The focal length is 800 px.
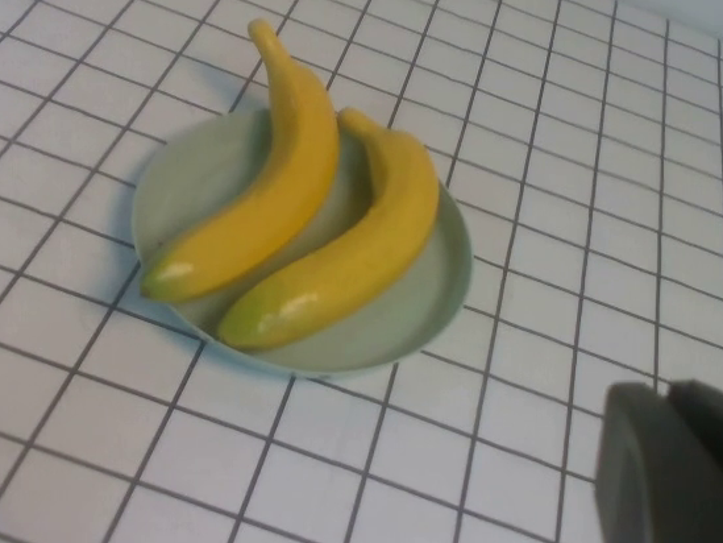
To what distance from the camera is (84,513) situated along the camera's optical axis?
0.34 meters

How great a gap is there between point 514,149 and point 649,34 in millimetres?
243

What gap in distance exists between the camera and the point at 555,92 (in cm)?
63.3

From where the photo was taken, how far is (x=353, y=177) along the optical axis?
19.92 inches

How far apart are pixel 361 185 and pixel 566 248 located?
0.462ft

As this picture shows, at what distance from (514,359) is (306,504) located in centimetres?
15.2

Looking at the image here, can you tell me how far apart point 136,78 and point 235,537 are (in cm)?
31.6

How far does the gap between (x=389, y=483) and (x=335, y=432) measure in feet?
0.12

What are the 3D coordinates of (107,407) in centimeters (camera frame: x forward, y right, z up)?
(37.8, -12.0, -6.5)

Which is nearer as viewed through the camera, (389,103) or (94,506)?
(94,506)

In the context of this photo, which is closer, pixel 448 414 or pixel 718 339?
pixel 448 414

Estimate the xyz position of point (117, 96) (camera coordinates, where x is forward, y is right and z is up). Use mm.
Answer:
(516, -155, 111)

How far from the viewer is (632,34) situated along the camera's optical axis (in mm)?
718

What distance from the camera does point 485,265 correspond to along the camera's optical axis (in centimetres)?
49.5

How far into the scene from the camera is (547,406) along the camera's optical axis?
1.433ft

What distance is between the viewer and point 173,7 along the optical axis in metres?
0.59

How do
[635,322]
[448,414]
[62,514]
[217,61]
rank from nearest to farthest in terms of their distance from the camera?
[62,514], [448,414], [635,322], [217,61]

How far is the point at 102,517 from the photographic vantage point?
34.5 centimetres

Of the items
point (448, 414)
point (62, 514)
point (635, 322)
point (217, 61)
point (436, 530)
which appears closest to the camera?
point (62, 514)

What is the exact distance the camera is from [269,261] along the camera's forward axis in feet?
1.48

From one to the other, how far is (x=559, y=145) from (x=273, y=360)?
0.30 meters

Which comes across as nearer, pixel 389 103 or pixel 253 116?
pixel 253 116

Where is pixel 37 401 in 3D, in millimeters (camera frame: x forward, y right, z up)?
(372, -150, -60)
